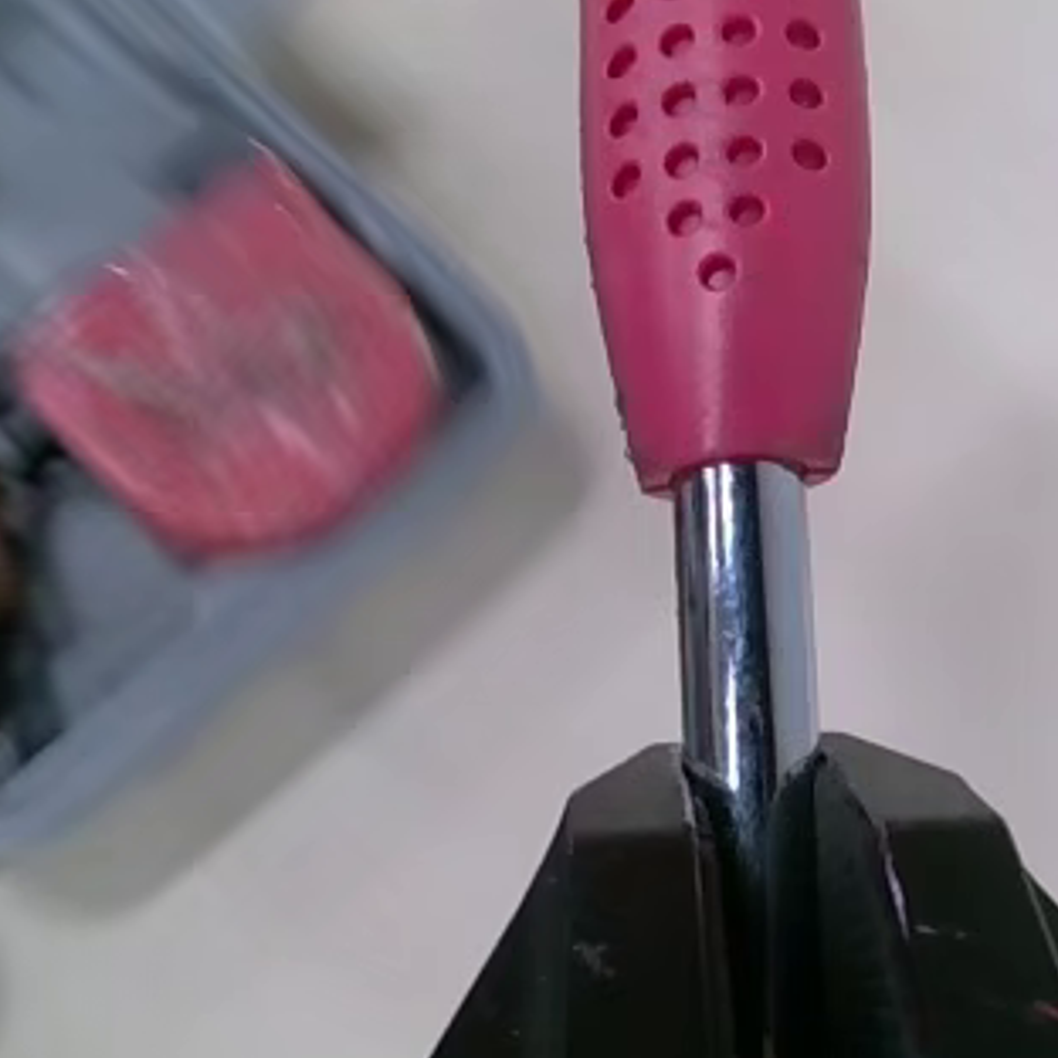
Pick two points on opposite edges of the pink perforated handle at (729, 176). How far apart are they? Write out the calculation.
Physical span ≈ 2.2 cm
Edge pixels: (584, 176), (869, 176)
Span in pixels = 869 − 584 = 285 px
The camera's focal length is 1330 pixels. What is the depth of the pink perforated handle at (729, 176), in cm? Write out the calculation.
Distance = focal length × physical span / span in pixels = 1330 × 2.2 / 285 = 10.3 cm
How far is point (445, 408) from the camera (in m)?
0.203
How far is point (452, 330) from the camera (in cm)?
20.6
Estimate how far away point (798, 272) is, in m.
0.100
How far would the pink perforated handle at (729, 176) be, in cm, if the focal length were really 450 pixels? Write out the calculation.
Distance = focal length × physical span / span in pixels = 450 × 2.2 / 285 = 3.5 cm
